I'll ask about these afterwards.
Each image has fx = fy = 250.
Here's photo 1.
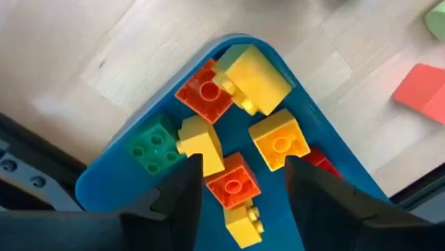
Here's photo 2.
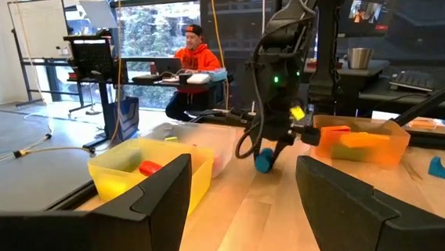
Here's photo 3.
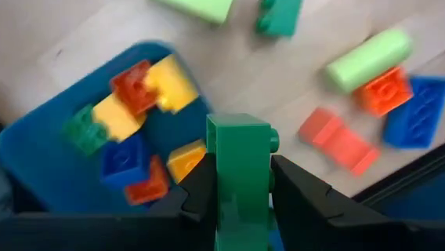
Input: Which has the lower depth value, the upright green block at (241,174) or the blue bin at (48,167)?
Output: upright green block
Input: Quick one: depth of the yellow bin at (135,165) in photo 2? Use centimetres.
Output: 51.5
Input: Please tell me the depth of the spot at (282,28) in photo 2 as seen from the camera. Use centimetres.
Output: 43.0
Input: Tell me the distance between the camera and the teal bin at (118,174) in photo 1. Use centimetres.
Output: 15.9
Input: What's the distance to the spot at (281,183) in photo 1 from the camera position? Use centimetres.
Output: 22.5
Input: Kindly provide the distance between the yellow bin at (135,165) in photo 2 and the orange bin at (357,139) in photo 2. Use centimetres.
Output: 47.2
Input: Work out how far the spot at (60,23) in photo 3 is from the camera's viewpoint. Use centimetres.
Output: 18.7
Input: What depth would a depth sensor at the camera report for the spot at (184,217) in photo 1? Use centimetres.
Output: 7.1
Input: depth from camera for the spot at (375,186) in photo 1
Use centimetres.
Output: 15.4
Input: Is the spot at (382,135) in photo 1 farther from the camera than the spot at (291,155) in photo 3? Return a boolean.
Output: False
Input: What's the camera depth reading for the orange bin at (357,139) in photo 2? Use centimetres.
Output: 54.8
